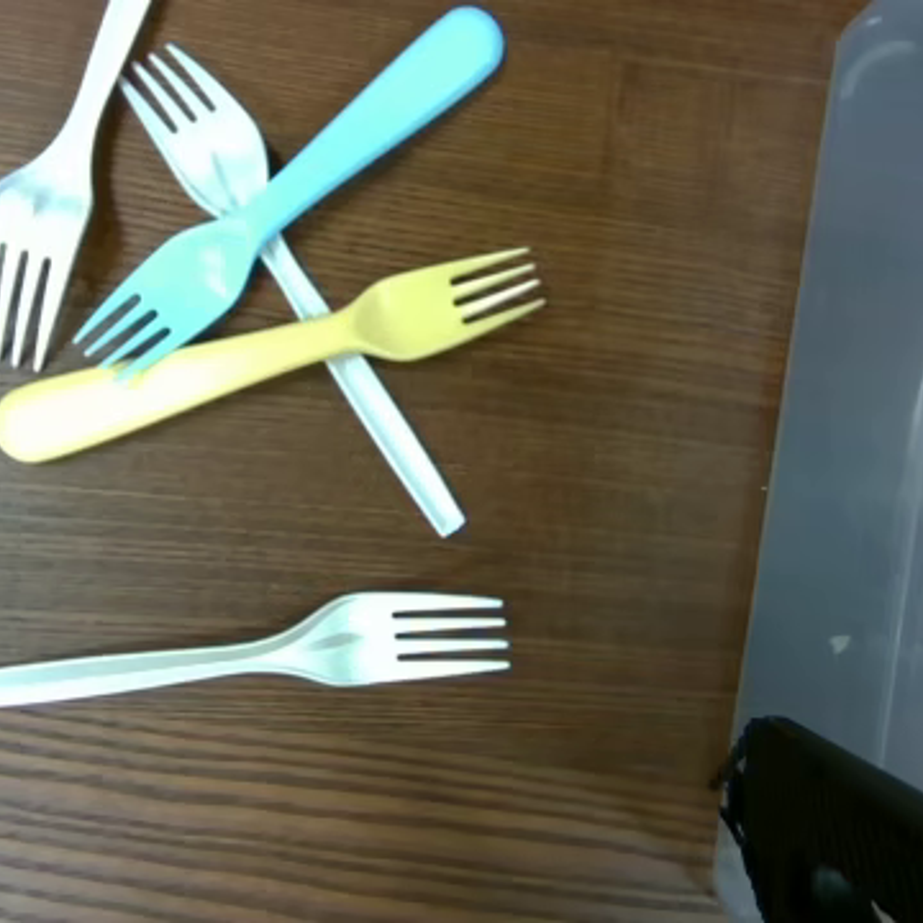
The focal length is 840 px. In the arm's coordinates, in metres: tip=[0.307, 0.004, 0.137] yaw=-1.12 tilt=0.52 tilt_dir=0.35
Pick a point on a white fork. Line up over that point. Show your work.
White fork: at (352, 644)
Spot straight below the gripper: (315, 611)
Offset right in the image ≈ 0.010 m
Offset up in the image ≈ -0.009 m
Image right, in the arm's axes = (cos(yaw), sin(yaw)) = (cos(-1.12), sin(-1.12)) = (0.436, -0.900)
Image up, in the arm's axes = (-sin(yaw), cos(yaw)) = (0.900, 0.436)
Move = offset right × image right + offset up × image up = 0.010 × (0.436, -0.900) + (-0.009) × (0.900, 0.436) = (-0.004, -0.013) m
New position = tip + move = (0.307, 0.004) + (-0.004, -0.013) = (0.303, -0.009) m
Distance to move = √((-0.004)² + (-0.013)²) = 0.014 m
Already lined up (within 0.02 m)? 0.014 < 0.02, so yes
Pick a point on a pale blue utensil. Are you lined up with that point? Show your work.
Pale blue utensil: at (180, 293)
Spot straight below the gripper: (315, 611)
Offset right in the image ≈ -0.039 m
Offset up in the image ≈ 0.089 m
Image right, in the arm's axes = (cos(yaw), sin(yaw)) = (cos(-1.12), sin(-1.12)) = (0.436, -0.900)
Image up, in the arm's axes = (-sin(yaw), cos(yaw)) = (0.900, 0.436)
Move = offset right × image right + offset up × image up = -0.039 × (0.436, -0.900) + 0.089 × (0.900, 0.436) = (0.063, 0.074) m
New position = tip + move = (0.307, 0.004) + (0.063, 0.074) = (0.370, 0.078) m
Distance to move = √(0.063² + 0.074²) = 0.097 m
Lined up (within 0.02 m)? 0.097 ≥ 0.02, so no
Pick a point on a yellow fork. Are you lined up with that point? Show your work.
Yellow fork: at (73, 411)
Spot straight below the gripper: (315, 611)
Offset right in the image ≈ -0.069 m
Offset up in the image ≈ 0.057 m
Image right, in the arm's axes = (cos(yaw), sin(yaw)) = (cos(-1.12), sin(-1.12)) = (0.436, -0.900)
Image up, in the arm's axes = (-sin(yaw), cos(yaw)) = (0.900, 0.436)
Move = offset right × image right + offset up × image up = -0.069 × (0.436, -0.900) + 0.057 × (0.900, 0.436) = (0.021, 0.087) m
New position = tip + move = (0.307, 0.004) + (0.021, 0.087) = (0.328, 0.091) m
Distance to move = √(0.021² + 0.087²) = 0.089 m
Lined up (within 0.02 m)? 0.089 ≥ 0.02, so no
